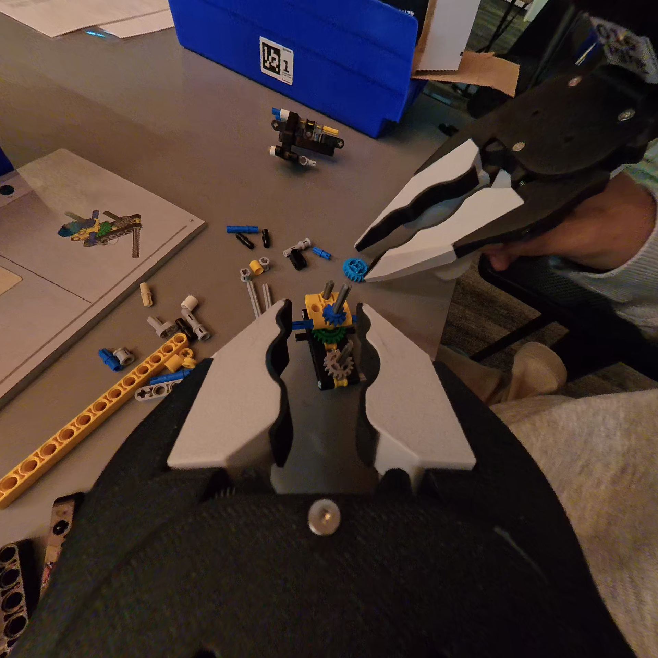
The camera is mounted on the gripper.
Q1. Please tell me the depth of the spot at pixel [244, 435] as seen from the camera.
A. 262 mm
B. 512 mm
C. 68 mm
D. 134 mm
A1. C

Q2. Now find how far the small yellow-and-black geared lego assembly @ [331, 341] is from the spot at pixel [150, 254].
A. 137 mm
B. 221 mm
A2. A

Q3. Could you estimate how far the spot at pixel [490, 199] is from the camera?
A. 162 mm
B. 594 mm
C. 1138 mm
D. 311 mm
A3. A

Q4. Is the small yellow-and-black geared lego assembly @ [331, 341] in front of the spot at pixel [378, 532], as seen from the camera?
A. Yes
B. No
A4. B

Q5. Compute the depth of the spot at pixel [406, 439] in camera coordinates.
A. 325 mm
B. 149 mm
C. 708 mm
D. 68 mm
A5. D

